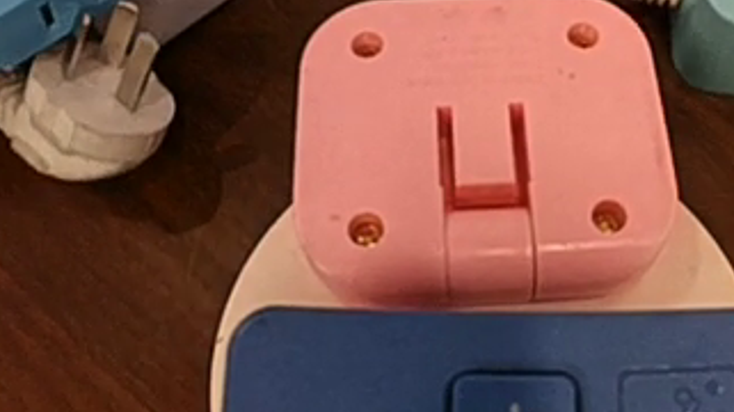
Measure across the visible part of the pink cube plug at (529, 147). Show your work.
True size: about 6.4 cm
Opposite edges: (295, 157), (668, 142)
Apparent size = sqrt((668 - 295)^2 + (157 - 142)^2) = 373 px
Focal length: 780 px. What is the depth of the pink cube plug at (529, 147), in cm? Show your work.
Depth = focal length * true size / apparent size = 780 * 6.4 / 373 = 13.4 cm
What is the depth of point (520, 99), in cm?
13.4
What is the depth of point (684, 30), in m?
0.179
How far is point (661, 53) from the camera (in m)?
0.193
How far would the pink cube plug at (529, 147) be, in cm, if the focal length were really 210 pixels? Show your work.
Depth = focal length * true size / apparent size = 210 * 6.4 / 373 = 3.6 cm
